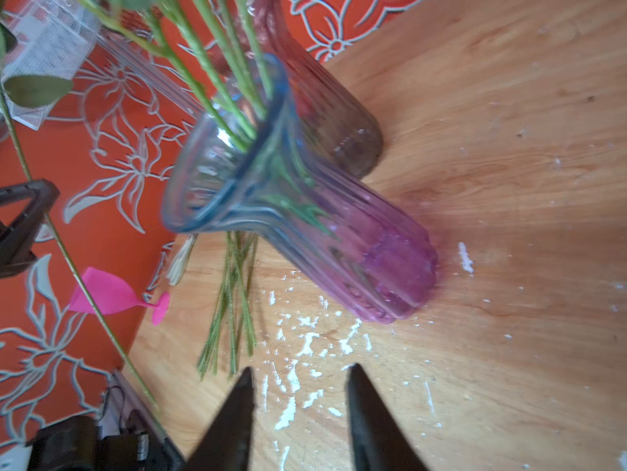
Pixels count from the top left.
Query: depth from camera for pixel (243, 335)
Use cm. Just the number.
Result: 40.3
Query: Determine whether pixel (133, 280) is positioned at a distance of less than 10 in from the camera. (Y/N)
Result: N
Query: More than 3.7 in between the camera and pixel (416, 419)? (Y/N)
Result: Y
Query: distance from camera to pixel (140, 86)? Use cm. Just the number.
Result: 73.1
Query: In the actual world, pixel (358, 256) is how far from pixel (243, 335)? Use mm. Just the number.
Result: 289
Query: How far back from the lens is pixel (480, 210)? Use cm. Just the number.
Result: 25.5
